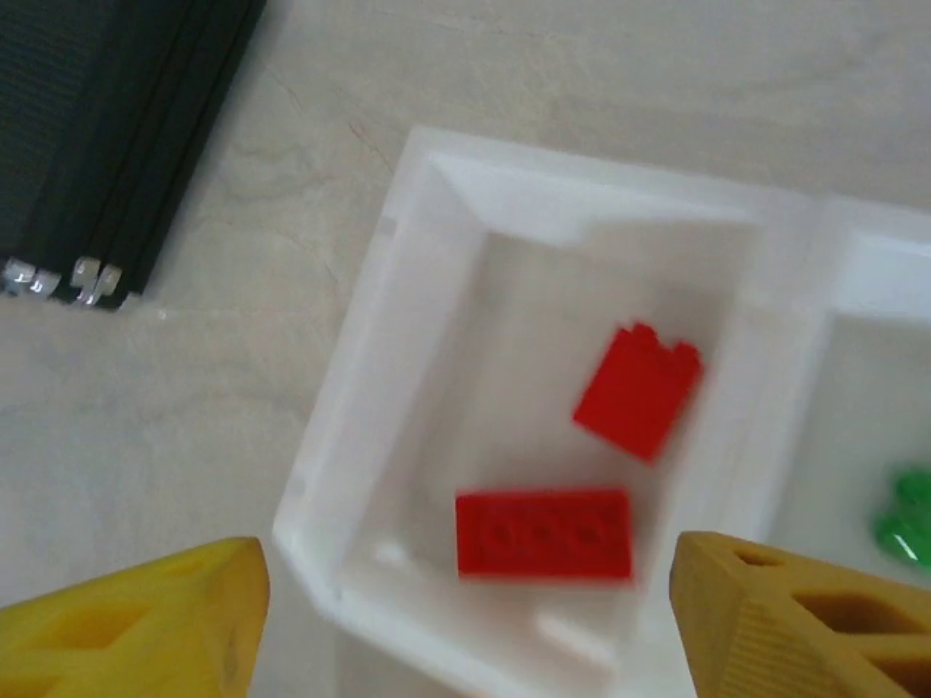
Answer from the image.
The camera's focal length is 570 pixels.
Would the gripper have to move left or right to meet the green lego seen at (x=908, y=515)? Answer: right
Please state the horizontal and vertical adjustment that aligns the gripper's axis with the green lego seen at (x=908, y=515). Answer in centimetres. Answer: right: 13.9; down: 5.2
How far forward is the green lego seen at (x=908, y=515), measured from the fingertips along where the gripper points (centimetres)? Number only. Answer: 6.9
